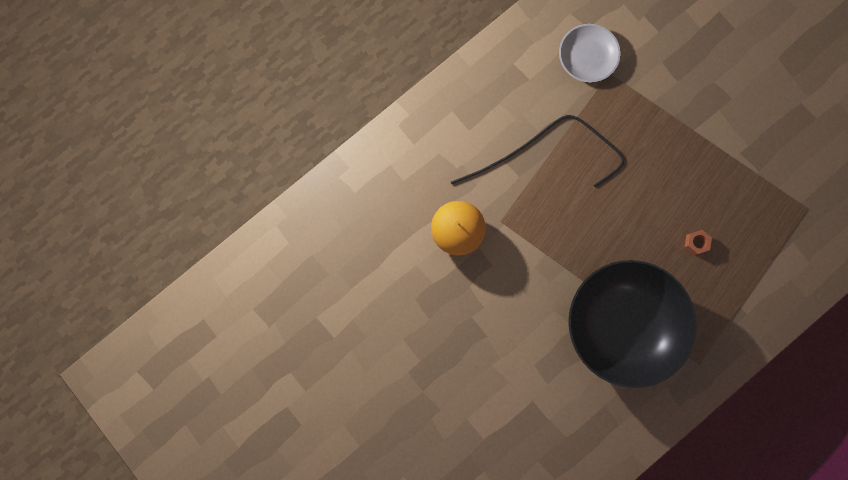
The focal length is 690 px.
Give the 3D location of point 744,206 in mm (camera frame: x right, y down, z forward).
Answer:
(484, -51, 1047)

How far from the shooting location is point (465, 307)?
3.421 ft

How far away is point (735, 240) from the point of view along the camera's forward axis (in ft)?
3.417

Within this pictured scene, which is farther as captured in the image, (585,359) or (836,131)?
(836,131)

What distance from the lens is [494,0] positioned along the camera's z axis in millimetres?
2084

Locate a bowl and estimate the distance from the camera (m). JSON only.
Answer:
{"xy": [632, 324], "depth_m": 1.027}

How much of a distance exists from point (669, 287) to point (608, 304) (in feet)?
0.295

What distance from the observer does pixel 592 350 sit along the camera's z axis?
1013 millimetres

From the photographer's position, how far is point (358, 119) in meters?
2.051

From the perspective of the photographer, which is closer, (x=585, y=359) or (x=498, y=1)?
(x=585, y=359)

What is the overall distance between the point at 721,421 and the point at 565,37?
0.895 metres

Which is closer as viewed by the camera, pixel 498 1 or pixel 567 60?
pixel 567 60

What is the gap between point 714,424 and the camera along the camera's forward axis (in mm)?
1474

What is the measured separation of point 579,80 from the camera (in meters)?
1.062

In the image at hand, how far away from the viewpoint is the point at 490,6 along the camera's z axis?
208.2 centimetres

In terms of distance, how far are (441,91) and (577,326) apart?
416mm

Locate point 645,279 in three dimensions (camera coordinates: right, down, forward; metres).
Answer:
(0.324, 0.058, 1.014)

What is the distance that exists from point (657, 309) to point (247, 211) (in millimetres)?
1335
